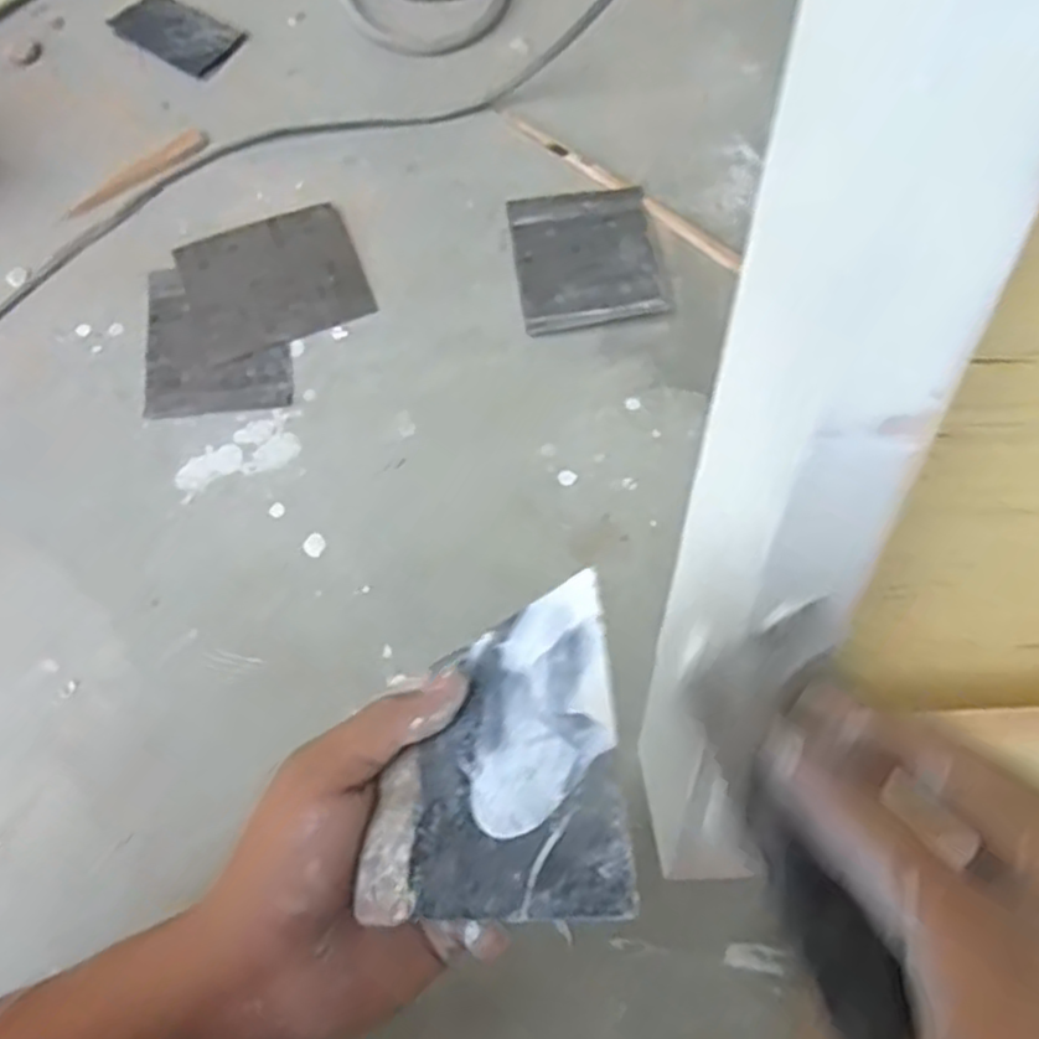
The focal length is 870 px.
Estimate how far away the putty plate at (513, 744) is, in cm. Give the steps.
Edges: (582, 569), (580, 923)
True span ≈ 11.4 cm
Span in pixels = √((582 - 580)² + (923 - 569)²) = 354 px
Depth = focal length · true span / span in pixels = 870 · 11.4 / 354 = 28.0 cm
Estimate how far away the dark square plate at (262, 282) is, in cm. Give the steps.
Edges: (190, 309), (357, 253)
True span ≈ 14.4 cm
Span in pixels = √((357 - 190)² + (309 - 253)²) = 176 px
Depth = focal length · true span / span in pixels = 870 · 14.4 / 176 = 71.2 cm
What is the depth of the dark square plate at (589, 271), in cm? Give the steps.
Edges: (515, 271), (657, 247)
True span ≈ 11.7 cm
Span in pixels = √((657 - 515)² + (271 - 247)²) = 144 px
Depth = focal length · true span / span in pixels = 870 · 11.7 / 144 = 70.7 cm
